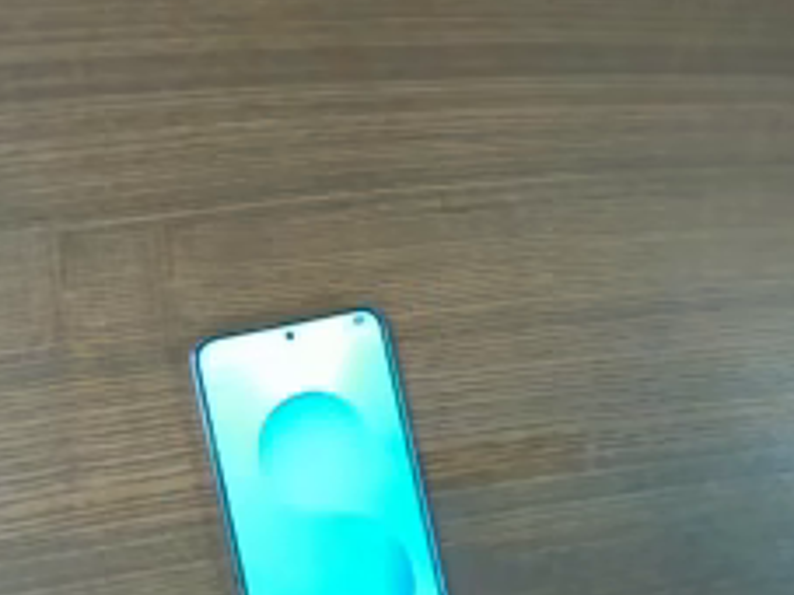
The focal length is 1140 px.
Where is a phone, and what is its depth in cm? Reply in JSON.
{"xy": [306, 411], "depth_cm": 39.9}
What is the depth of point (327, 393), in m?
0.40
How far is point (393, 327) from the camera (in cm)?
42.1
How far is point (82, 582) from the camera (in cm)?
37.5
